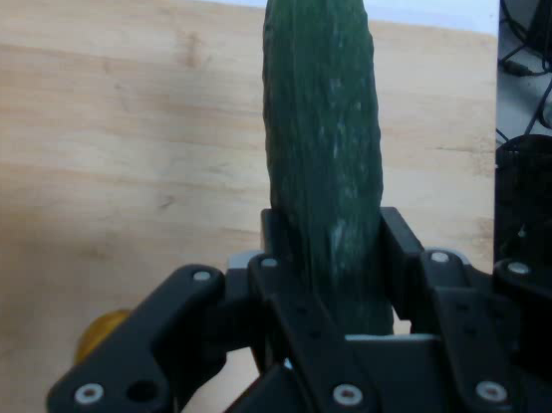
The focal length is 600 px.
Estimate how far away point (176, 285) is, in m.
0.141
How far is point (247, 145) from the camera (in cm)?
35.9
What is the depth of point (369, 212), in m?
0.172
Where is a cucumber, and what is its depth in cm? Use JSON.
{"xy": [318, 75], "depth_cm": 17.2}
